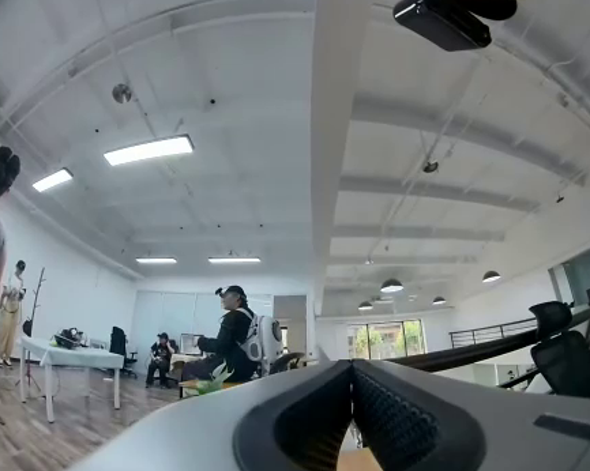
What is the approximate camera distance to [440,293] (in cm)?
607.4

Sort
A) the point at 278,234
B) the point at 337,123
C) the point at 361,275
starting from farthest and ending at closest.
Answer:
the point at 361,275 → the point at 278,234 → the point at 337,123

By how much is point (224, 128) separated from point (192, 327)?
483.2 centimetres

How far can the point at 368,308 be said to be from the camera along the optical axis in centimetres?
636.1

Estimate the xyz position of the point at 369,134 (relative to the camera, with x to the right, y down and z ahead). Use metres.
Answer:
(1.034, -1.542, 2.806)

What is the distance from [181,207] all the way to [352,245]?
14.137 ft

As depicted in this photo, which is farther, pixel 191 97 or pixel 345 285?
pixel 345 285

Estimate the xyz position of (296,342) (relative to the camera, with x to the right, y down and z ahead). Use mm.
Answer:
(-66, 2944, 5317)

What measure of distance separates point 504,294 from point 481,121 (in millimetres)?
5620

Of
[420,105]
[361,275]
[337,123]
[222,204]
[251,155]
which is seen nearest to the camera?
[337,123]

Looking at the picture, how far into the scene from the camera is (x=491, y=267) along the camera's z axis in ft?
15.460

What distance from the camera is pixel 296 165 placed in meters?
3.446

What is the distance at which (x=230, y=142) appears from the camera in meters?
3.112

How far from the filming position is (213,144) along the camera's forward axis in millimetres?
3156

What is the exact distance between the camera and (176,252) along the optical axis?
6231 mm

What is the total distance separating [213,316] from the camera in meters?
5.332

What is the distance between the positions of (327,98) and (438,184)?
11.879 ft

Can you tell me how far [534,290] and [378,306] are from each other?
5.160 m

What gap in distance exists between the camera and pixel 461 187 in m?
3.341

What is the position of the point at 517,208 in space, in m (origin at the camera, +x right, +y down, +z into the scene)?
(5.357, -0.895, 3.269)

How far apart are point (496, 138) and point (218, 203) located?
527.3 centimetres

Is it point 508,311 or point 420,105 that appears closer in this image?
point 420,105

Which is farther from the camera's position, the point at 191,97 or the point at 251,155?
the point at 251,155
